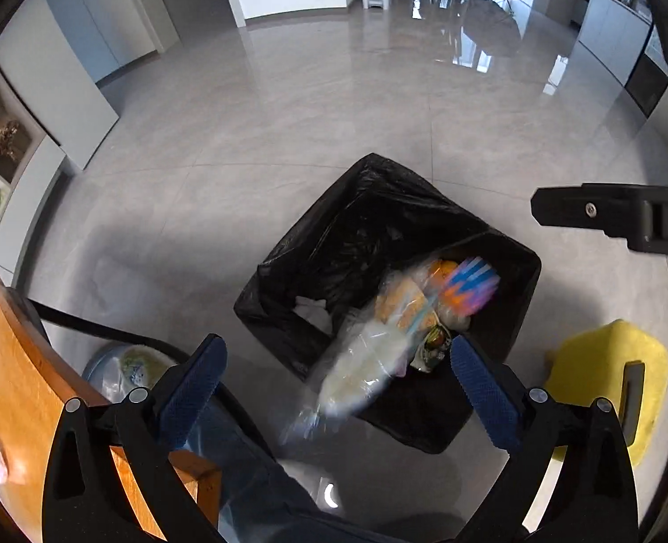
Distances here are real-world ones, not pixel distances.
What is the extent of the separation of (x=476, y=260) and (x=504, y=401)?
0.390m

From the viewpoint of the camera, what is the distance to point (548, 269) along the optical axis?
0.519m

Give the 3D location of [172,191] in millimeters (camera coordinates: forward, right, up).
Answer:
(729, -507, 247)

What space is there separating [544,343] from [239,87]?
4.383ft

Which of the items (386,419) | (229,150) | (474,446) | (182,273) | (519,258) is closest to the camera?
(386,419)

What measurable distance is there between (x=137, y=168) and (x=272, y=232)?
718 millimetres

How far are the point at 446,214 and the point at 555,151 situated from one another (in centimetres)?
72.7

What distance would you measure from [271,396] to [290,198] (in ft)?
1.508

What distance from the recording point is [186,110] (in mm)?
902

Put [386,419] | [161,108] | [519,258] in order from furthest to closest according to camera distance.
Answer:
[161,108], [519,258], [386,419]

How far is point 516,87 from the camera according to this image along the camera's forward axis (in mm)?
787

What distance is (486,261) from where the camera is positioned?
391mm

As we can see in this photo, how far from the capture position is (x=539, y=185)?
60.2 cm

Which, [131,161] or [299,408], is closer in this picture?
[299,408]

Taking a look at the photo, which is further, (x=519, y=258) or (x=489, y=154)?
(x=489, y=154)

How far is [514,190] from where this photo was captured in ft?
1.978

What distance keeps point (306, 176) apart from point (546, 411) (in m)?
0.702

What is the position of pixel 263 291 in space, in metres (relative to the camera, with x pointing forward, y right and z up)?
(0.356, -0.094, -0.027)

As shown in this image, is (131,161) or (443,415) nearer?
(443,415)

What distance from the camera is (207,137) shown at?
2.624 feet

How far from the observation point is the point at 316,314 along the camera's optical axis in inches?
20.33

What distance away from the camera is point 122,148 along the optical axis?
89.4 centimetres

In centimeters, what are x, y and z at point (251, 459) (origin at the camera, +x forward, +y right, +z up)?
(32.1, -12.2, -27.6)
